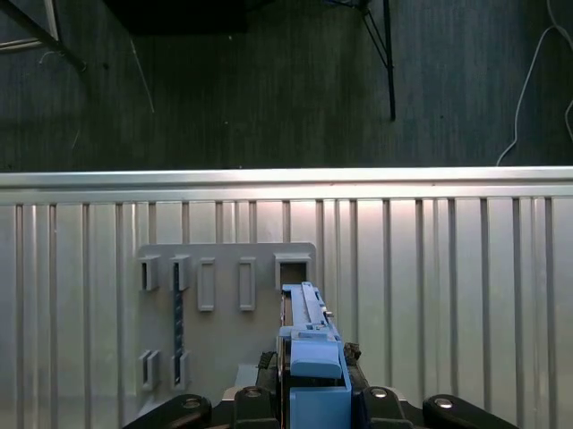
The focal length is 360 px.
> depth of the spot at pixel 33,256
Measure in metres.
Estimated at 0.414 metres.
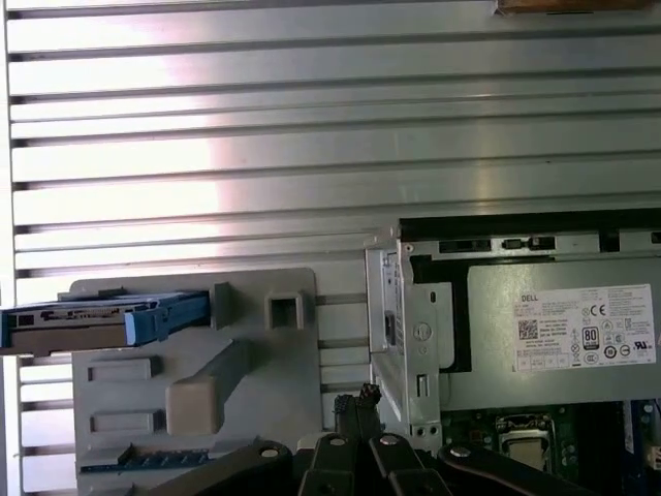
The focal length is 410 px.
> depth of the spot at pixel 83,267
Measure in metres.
Estimated at 0.368 metres.
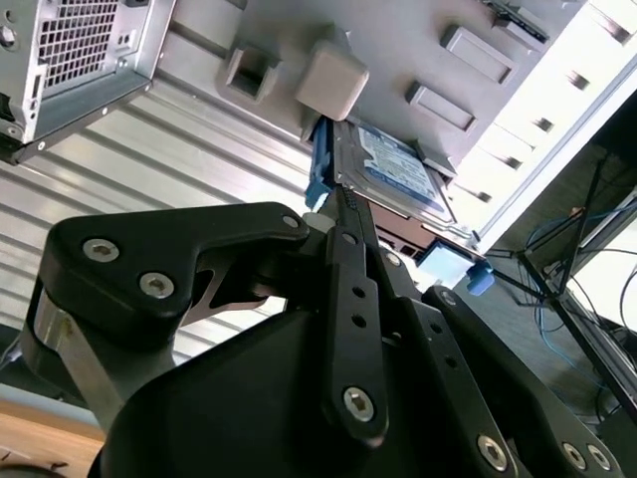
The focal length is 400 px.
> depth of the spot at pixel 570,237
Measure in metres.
Estimated at 1.320 metres.
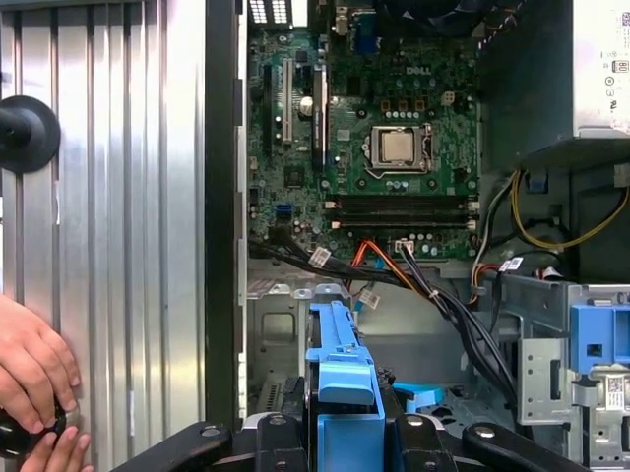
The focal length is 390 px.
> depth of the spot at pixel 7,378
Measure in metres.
Estimated at 0.364 metres.
